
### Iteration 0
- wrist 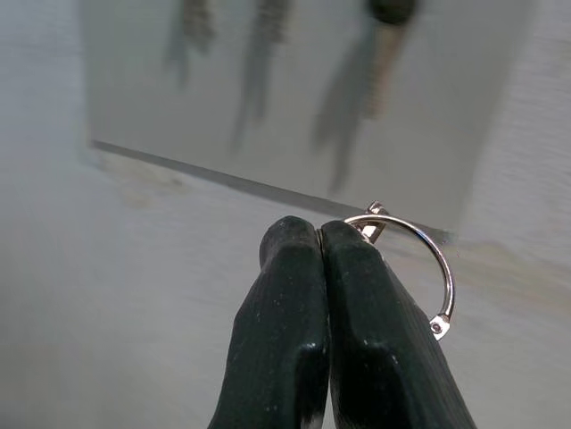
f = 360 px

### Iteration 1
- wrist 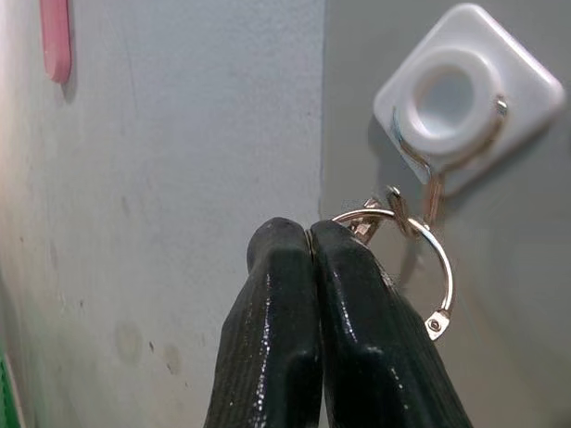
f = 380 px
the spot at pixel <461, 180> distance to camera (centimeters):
10
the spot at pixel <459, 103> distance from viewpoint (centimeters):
10
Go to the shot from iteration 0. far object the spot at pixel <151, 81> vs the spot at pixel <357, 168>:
spot at pixel <151, 81>
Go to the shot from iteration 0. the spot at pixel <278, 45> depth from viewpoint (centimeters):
21
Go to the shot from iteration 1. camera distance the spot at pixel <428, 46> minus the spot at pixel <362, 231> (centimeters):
-3
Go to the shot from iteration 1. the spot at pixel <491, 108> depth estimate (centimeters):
9
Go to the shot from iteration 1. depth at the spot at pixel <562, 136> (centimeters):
8
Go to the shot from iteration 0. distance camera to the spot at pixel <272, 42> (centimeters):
21
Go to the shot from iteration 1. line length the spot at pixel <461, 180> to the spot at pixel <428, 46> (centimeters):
4
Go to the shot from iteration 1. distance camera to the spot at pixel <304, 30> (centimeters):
15
